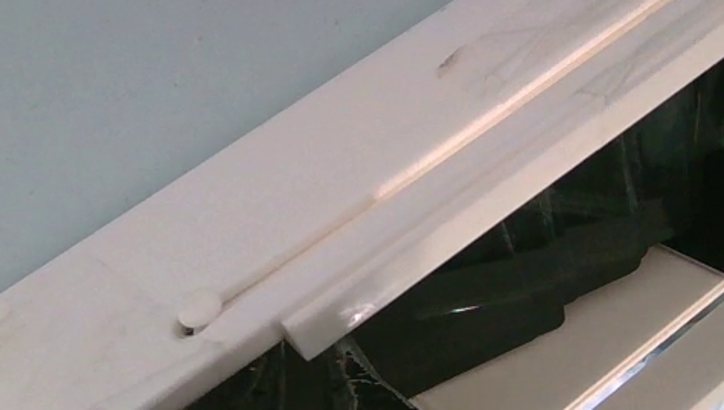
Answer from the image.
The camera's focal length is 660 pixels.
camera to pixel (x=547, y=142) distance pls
Roughly 10.2 cm
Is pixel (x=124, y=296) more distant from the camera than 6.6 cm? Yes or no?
Yes
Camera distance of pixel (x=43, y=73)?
Roughly 11.2 cm
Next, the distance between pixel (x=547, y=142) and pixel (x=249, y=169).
Roughly 5.4 cm
